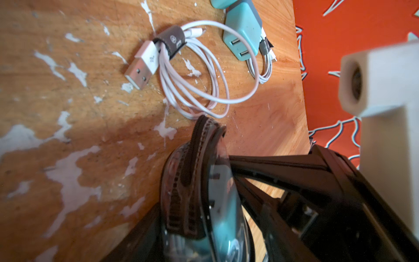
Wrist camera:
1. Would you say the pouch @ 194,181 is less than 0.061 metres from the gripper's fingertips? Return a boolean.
True
